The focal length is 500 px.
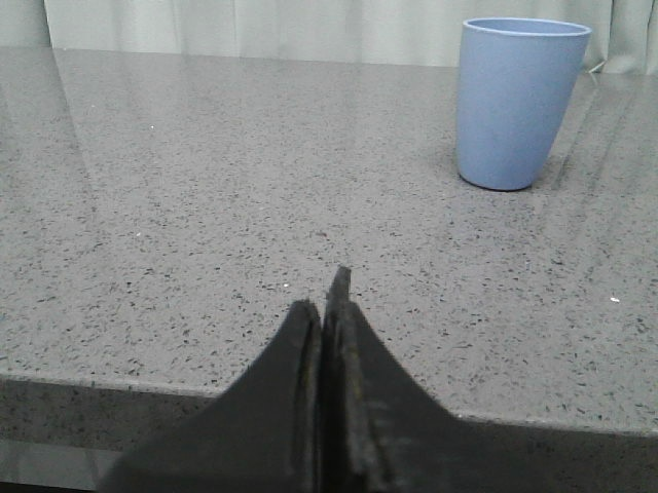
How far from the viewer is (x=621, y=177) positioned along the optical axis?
1.261 ft

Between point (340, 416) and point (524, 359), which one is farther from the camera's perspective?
point (524, 359)

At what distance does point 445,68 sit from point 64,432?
2.202 feet

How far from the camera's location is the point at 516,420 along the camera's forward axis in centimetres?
18.1

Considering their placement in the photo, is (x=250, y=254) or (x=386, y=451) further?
(x=250, y=254)

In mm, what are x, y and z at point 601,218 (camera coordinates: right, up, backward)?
(173, 3, -323)

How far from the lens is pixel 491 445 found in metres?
0.067

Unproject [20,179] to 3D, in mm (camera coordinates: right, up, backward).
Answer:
(-216, 31, -355)

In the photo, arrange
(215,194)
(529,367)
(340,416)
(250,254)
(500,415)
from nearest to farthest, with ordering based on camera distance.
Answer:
(340,416), (500,415), (529,367), (250,254), (215,194)

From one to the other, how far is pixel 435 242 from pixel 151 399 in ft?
0.560

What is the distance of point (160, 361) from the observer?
0.203 meters

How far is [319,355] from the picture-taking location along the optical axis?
0.106 metres

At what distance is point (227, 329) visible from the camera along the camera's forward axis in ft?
0.723

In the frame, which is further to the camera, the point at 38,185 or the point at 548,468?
the point at 38,185

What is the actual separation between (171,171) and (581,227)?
0.928 feet

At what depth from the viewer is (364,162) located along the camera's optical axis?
1.312 ft

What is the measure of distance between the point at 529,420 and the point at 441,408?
0.127 metres

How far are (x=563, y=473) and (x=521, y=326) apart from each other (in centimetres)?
6.2

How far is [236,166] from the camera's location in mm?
385

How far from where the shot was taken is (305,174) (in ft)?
1.234

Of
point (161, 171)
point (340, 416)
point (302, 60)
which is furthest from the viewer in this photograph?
point (302, 60)

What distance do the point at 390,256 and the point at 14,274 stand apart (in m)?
0.191

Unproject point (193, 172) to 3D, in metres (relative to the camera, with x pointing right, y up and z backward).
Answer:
(-0.101, 0.038, -0.375)
